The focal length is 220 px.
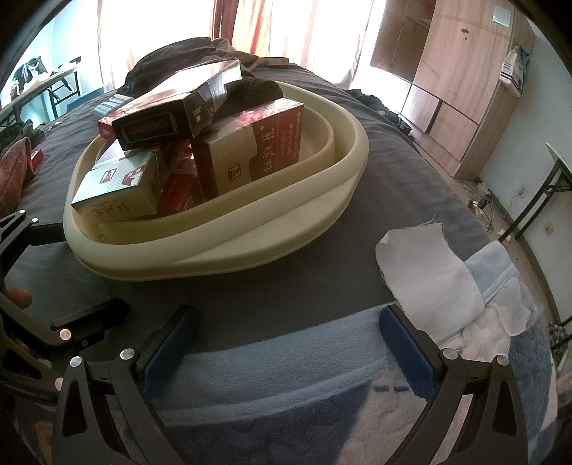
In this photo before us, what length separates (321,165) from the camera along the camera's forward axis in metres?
0.145

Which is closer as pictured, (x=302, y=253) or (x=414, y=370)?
(x=414, y=370)

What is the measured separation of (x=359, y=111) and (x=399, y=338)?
1.094ft

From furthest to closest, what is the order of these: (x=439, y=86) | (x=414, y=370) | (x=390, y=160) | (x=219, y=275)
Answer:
(x=439, y=86) → (x=390, y=160) → (x=219, y=275) → (x=414, y=370)

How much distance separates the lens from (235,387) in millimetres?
97

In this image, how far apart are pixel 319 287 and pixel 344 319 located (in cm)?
2.5

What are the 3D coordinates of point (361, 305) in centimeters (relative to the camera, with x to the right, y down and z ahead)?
(4.6, 3.7, 12.9)

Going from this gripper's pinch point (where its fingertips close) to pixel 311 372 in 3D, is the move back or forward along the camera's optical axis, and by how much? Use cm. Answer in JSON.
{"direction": "back", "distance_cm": 2.5}

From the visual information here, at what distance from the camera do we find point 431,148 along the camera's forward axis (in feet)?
4.472

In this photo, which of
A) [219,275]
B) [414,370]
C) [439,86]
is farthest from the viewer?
[439,86]

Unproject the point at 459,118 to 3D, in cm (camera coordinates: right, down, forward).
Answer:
(122.2, -90.2, 102.7)

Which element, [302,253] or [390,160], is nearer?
[302,253]

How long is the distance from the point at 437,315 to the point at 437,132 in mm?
1800

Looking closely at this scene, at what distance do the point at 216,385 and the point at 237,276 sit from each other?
6.7 centimetres

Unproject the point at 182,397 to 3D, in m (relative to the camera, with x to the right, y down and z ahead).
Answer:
(-0.056, 0.081, 0.090)

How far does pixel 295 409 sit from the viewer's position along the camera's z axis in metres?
0.093

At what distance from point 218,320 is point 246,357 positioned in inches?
1.03

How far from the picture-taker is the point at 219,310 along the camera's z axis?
0.397 feet

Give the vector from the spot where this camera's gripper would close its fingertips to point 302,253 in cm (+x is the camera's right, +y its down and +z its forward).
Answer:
(0.9, -3.2, 1.7)

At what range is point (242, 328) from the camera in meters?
0.117

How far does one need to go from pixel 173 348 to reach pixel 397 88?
225.4cm

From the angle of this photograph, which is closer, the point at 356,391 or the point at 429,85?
the point at 356,391

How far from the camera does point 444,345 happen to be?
0.112 metres

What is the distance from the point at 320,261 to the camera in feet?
0.472

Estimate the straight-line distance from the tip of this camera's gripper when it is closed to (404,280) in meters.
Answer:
0.081

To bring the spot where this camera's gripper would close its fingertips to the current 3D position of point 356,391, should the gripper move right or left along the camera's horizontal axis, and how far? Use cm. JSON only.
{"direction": "right", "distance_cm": 3.7}

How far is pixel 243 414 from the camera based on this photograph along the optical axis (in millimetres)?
90
